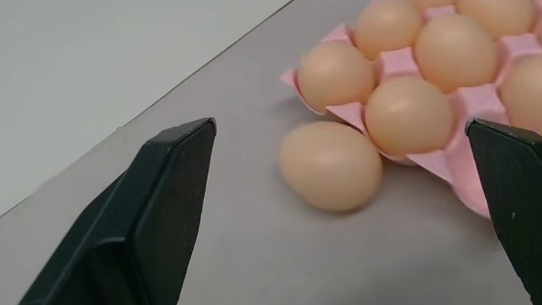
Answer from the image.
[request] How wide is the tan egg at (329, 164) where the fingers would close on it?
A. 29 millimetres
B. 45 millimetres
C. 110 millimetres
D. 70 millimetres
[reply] B
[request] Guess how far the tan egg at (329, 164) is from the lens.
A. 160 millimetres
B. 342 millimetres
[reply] A
